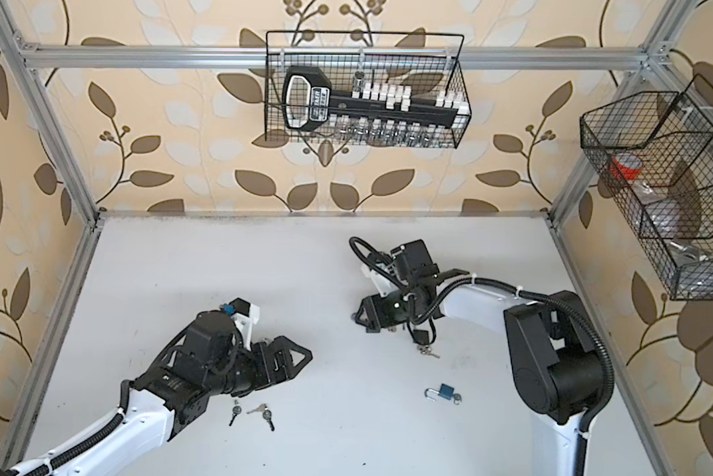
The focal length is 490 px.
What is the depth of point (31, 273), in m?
1.02
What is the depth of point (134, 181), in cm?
120.3
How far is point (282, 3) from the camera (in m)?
0.88
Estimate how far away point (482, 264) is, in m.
1.13
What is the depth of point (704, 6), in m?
0.83
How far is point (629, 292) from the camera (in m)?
1.01
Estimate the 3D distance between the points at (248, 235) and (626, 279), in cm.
83.2
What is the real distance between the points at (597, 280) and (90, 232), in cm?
123.7
